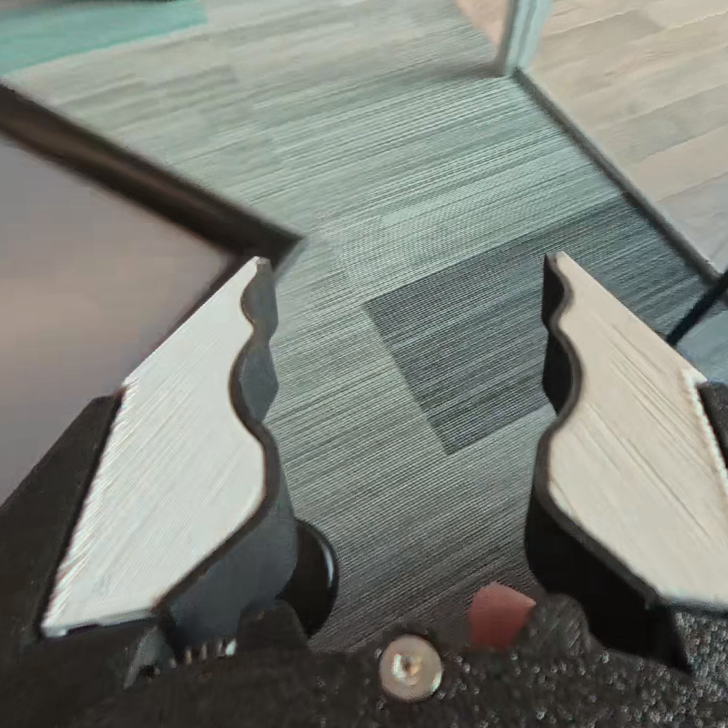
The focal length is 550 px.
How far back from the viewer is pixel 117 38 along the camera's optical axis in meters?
1.993

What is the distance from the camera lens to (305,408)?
1339 mm

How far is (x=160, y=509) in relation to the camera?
75 millimetres

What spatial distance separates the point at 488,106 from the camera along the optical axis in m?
1.764

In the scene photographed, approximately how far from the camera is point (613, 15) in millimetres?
1941

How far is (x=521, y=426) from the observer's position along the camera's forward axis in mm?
1285

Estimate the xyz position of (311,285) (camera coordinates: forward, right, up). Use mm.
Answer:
(1489, -135, 221)

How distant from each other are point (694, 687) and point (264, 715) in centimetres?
3.9

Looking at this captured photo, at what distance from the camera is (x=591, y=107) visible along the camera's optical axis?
1.726 metres

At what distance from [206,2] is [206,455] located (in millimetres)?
2514

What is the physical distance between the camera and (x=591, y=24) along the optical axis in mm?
1921

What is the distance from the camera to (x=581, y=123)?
169.5 cm

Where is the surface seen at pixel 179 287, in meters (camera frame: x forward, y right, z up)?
(0.281, -0.090, 0.040)

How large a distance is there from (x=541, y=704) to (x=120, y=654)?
0.042 m

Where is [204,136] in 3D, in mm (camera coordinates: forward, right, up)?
(1753, -502, 738)
